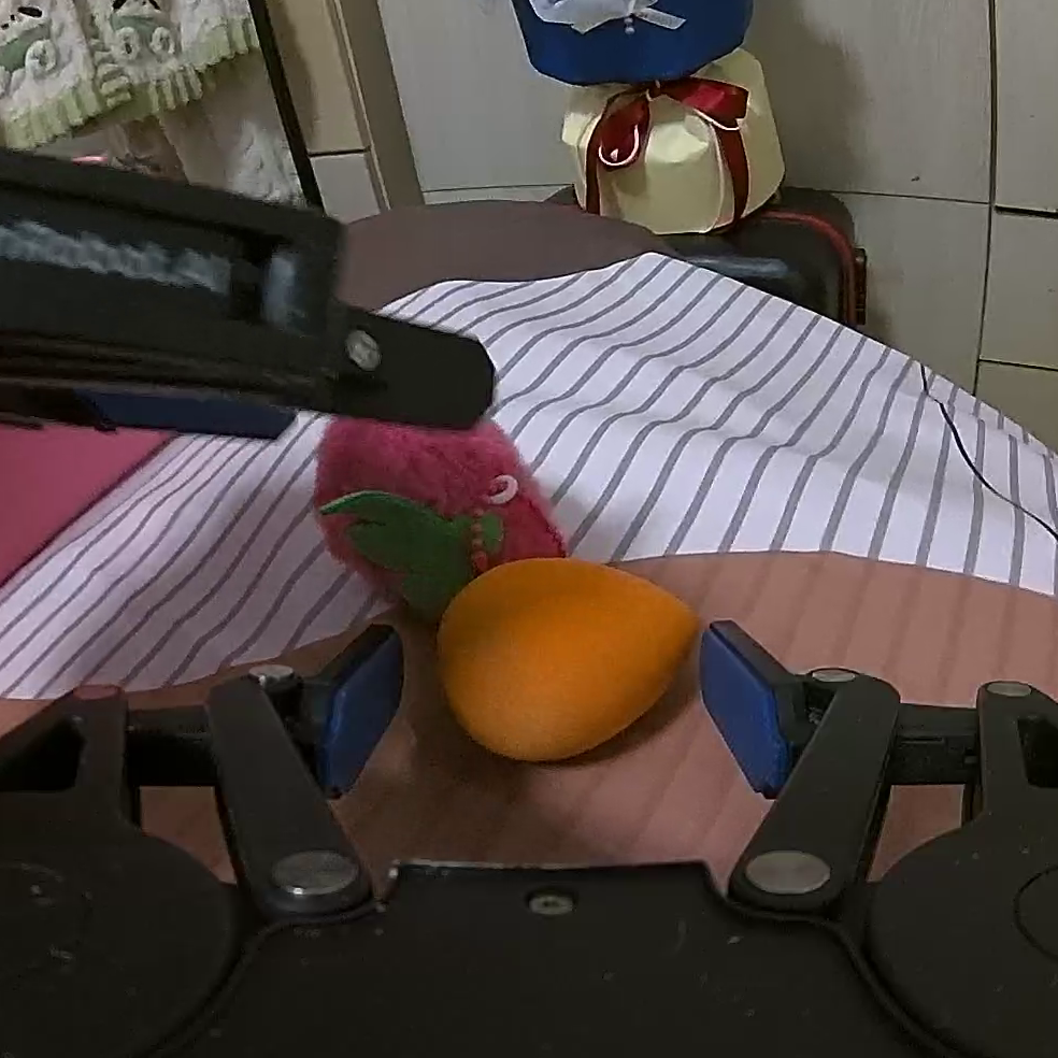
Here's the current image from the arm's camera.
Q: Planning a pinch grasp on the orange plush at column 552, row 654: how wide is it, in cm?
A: Approx. 4 centimetres
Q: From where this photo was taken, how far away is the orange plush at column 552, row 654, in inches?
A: Approx. 6 inches
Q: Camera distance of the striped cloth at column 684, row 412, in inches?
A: Approx. 10 inches
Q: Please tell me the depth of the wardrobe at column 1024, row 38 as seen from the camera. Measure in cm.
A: Approx. 60 centimetres
